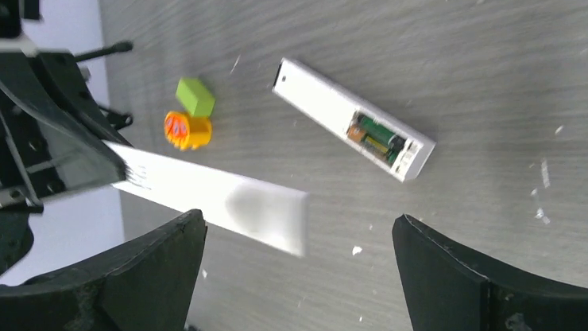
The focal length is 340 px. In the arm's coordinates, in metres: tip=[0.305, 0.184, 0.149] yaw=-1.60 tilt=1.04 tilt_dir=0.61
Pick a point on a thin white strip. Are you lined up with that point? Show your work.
Thin white strip: pixel (257, 208)
Going straight down, the gripper lands at: (298, 217)
Offset right in the image: about -0.014 m
Offset up in the image: about 0.004 m
Image right, in the arm's axes = (cos(yaw), sin(yaw)) = (cos(-1.60), sin(-1.60)) = (-0.029, -1.000)
Image up, in the arm's axes = (-sin(yaw), cos(yaw)) = (1.000, -0.029)
Move = offset right * image right + offset up * image up = -0.014 * (-0.029, -1.000) + 0.004 * (1.000, -0.029) = (0.004, 0.014) m
Target = tip + move = (0.305, 0.184) + (0.004, 0.014) = (0.309, 0.198) m
Distance to move = sqrt(0.004^2 + 0.014^2) = 0.015 m
Lined up (within 0.02 m)? 0.015 < 0.02, so yes
